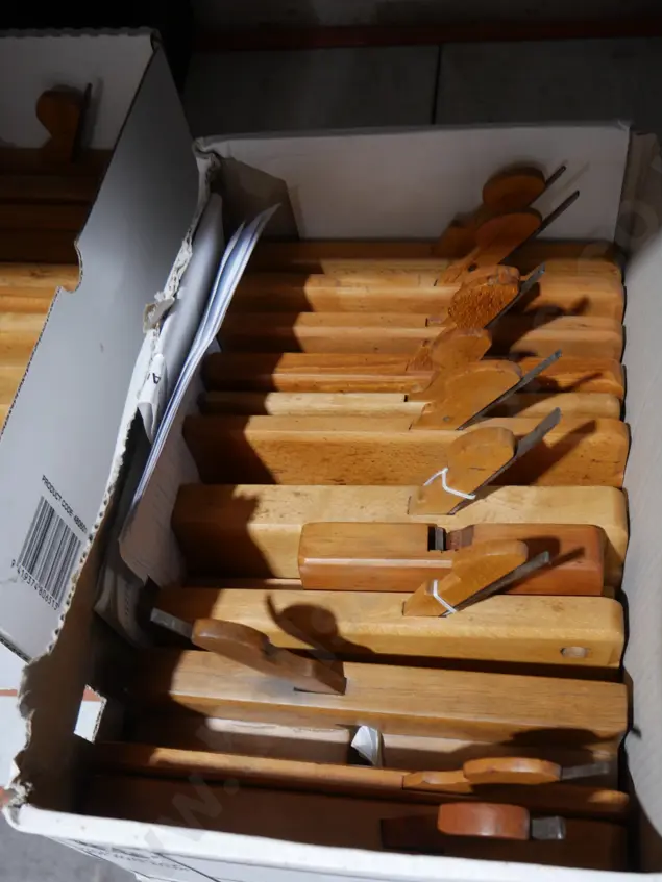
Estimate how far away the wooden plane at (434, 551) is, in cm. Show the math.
Endpoints: (298, 556), (605, 560)
Physical size ≈ 16.4 cm
Size in the image = √((605 − 298)² + (560 − 556)²) = 307 px
Focal length ≈ 860 px
Depth = focal length × physical size ÷ size in the image = 860 × 16.4 ÷ 307 = 45.9 cm
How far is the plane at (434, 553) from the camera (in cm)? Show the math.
Endpoints: (297, 557), (605, 560)
Physical size ≈ 16.5 cm
Size in the image = √((605 − 297)² + (560 − 557)²) = 308 px
Depth = focal length × physical size ÷ size in the image = 860 × 16.5 ÷ 308 = 46.1 cm
